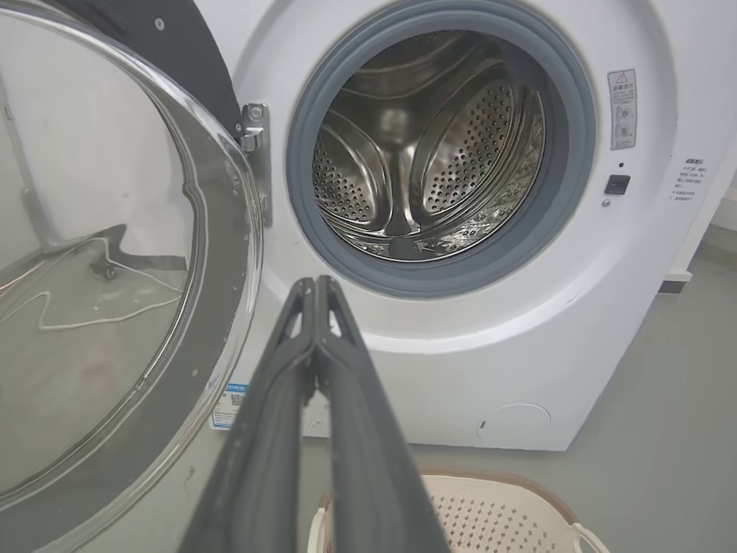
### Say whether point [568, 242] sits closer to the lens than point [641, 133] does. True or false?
false

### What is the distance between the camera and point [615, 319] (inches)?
21.0 in

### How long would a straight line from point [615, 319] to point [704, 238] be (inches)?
54.2 in

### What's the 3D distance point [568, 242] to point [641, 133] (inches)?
5.4 in

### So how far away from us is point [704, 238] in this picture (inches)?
60.0 in

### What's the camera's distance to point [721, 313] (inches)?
46.1 in

